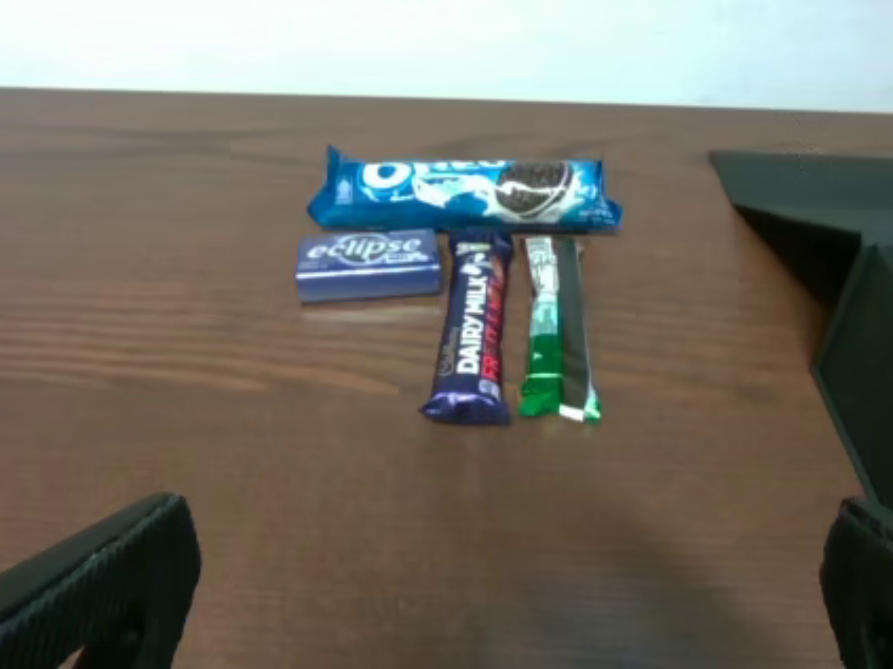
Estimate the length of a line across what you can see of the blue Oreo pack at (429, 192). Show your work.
Actual size: about 17.6 cm
Opposite edges: (324, 187), (613, 201)
Size in the image = sqrt((613 - 324)^2 + (201 - 187)^2) = 289 px
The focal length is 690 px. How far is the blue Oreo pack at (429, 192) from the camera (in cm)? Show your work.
Depth = focal length * actual size / size in the image = 690 * 17.6 / 289 = 42.0 cm
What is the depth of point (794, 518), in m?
0.282
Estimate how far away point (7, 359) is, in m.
0.342
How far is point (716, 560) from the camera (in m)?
0.267
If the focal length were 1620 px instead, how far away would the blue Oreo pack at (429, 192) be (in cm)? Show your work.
Depth = focal length * actual size / size in the image = 1620 * 17.6 / 289 = 98.7 cm
